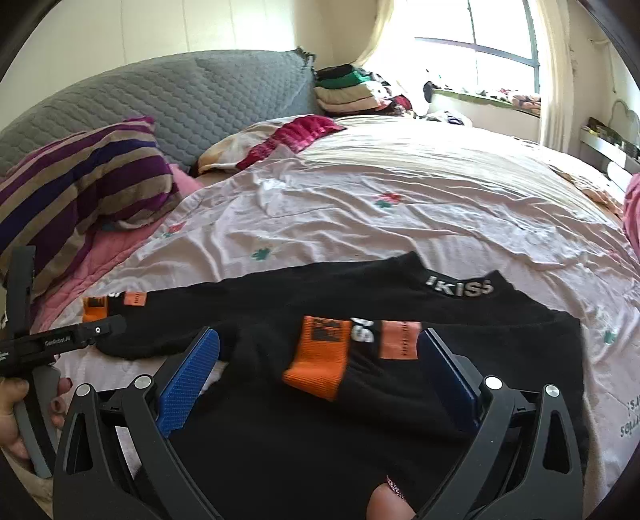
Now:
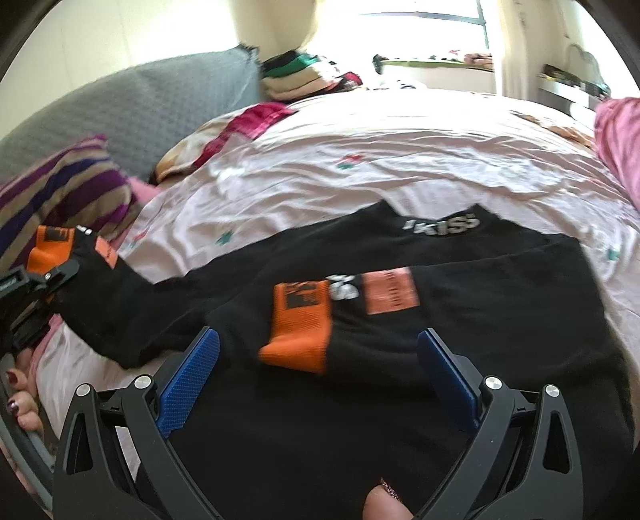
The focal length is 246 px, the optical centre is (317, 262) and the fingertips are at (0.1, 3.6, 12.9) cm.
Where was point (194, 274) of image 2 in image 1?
[227, 284]
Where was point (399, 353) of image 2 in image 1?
[400, 397]
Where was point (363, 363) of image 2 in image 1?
[368, 401]
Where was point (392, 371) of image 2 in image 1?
[389, 411]
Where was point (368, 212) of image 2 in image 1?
[397, 261]
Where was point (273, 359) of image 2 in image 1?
[295, 382]
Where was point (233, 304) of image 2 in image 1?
[264, 326]
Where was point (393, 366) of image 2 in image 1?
[391, 407]
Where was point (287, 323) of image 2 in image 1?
[309, 352]
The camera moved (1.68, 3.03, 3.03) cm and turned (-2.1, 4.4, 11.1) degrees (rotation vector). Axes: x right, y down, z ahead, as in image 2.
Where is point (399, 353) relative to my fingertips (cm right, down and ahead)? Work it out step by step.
Same point in image 1: (400, 397)
Lens distortion: too large to triangulate
Depth by eye ≈ 15.9 cm
Right of the camera ≈ 5.8 cm
Down from the camera ≈ 6.5 cm
From the fingertips = (right, down, depth) − fingertips = (5.8, 6.5, 15.9) − (0.1, 3.6, 12.9) = (5.7, 2.9, 3.0) cm
Is that point where the fingertips would close? no
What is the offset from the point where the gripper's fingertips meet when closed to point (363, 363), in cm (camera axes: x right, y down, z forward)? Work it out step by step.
Same point in image 1: (368, 401)
Lens distortion: too large to triangulate
Depth by eye ≈ 14.9 cm
Right of the camera ≈ 3.0 cm
Down from the camera ≈ 6.6 cm
From the fingertips = (right, down, depth) − fingertips = (3.0, 6.6, 14.9) − (0.1, 3.6, 12.9) = (2.9, 3.0, 2.0) cm
Is that point where the fingertips would close? no
